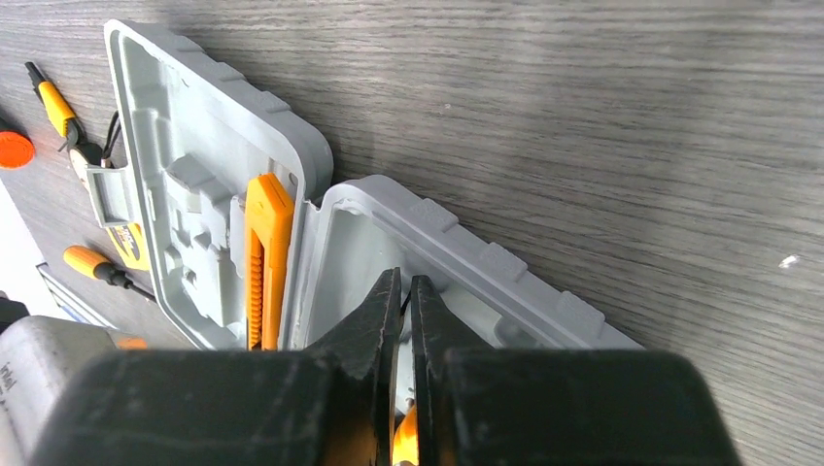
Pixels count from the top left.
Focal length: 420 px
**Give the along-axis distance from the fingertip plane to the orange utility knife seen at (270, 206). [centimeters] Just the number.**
2.4

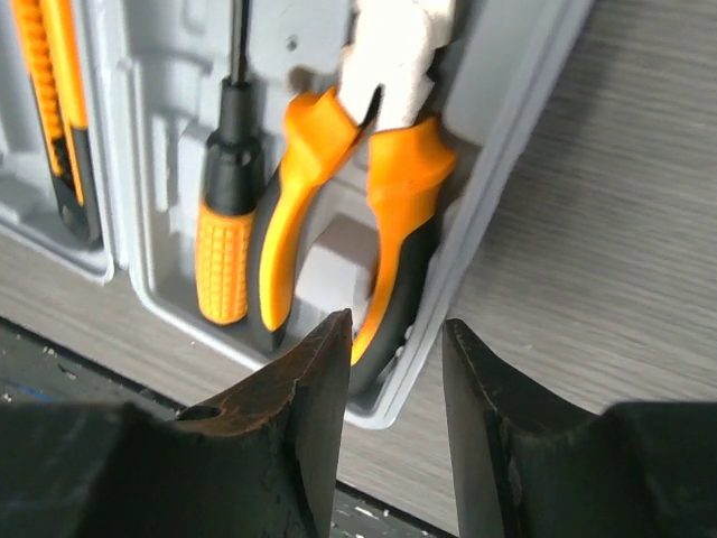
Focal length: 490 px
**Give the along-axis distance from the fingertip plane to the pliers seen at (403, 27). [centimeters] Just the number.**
3.4

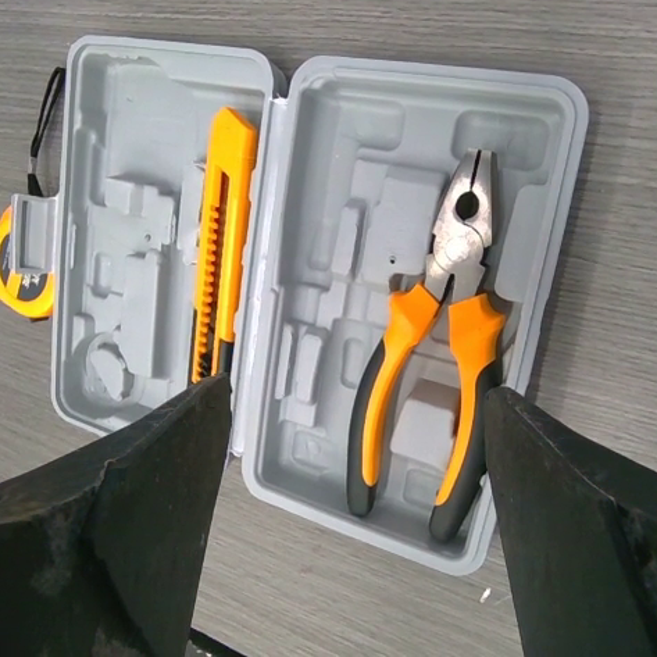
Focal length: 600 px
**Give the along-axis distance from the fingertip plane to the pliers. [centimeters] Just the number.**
9.5

